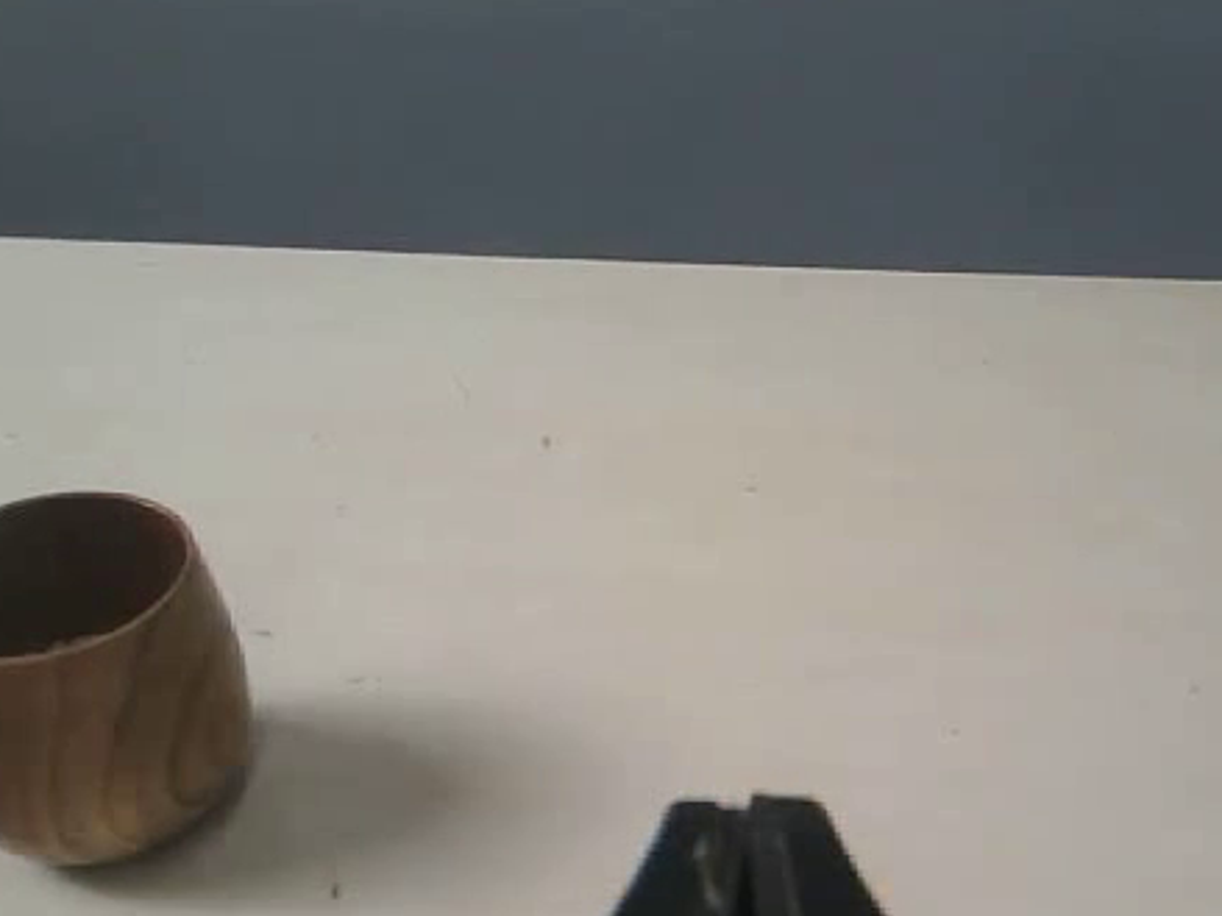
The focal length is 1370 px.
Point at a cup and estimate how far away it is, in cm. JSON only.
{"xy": [70, 650], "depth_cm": 30.6}
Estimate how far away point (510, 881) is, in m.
0.355
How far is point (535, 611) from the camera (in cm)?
44.9
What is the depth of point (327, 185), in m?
0.905
